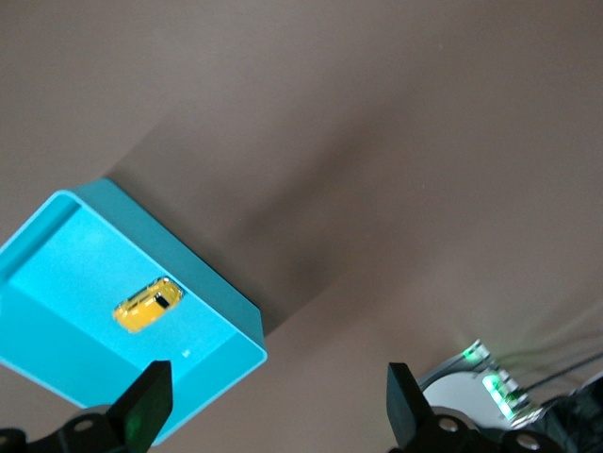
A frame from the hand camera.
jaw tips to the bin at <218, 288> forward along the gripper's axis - 34.1 centimeters.
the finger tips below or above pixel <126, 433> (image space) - Above.
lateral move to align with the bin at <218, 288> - 11.1 centimeters to the left.
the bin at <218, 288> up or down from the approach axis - Down.
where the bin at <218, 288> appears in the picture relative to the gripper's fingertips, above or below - Above.
